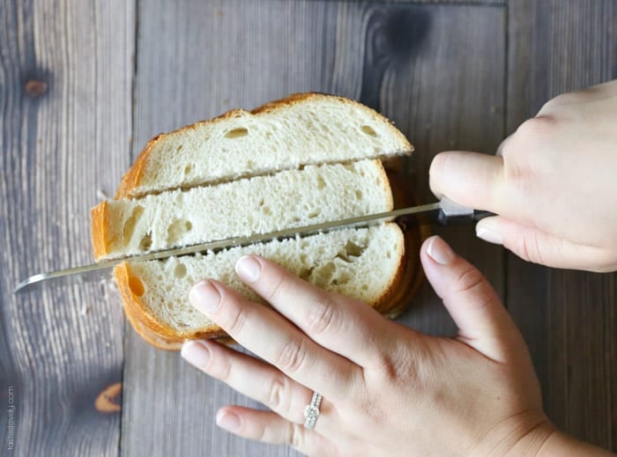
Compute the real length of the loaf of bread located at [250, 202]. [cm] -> 16.6 centimeters.
